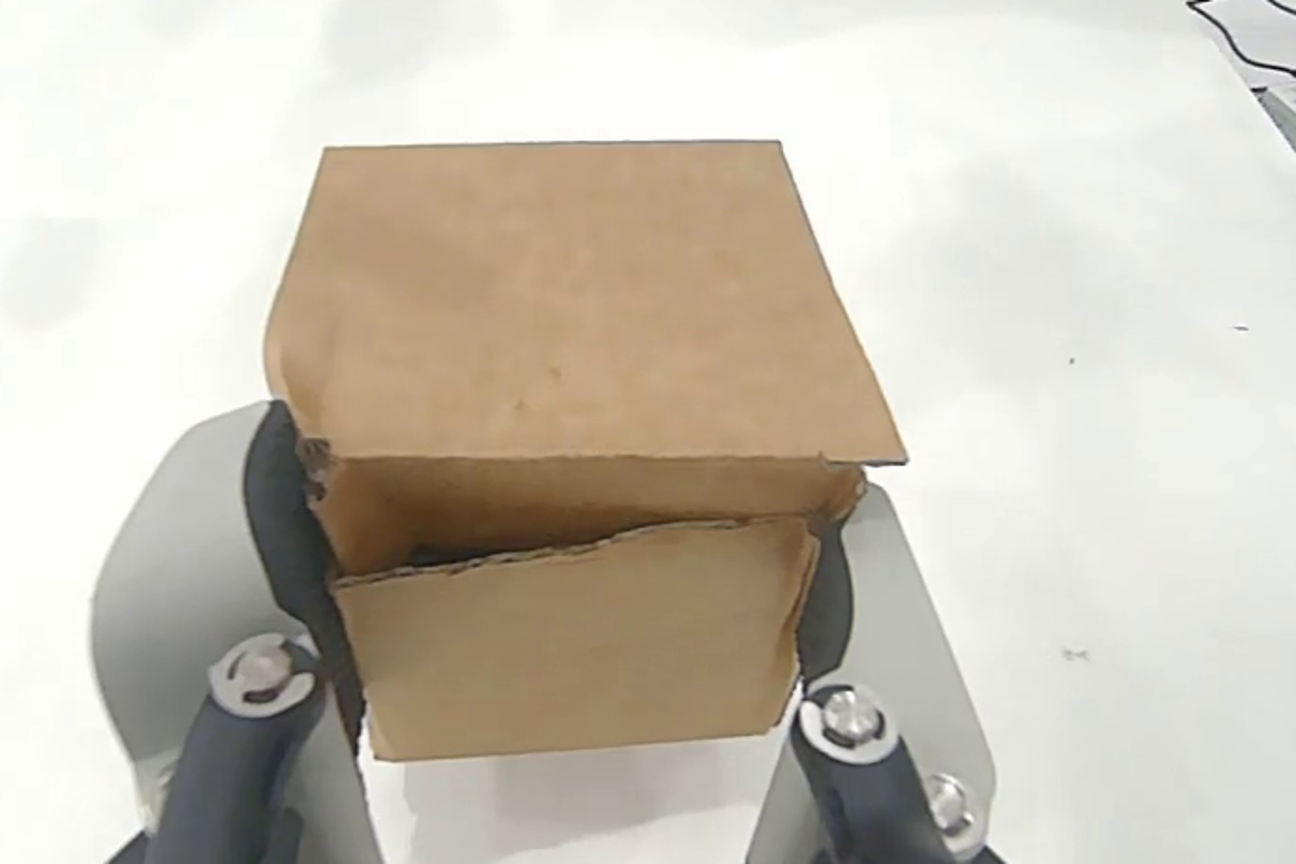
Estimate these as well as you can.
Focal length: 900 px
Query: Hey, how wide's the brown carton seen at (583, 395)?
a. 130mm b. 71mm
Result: b
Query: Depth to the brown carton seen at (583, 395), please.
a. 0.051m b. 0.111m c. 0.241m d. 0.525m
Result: b
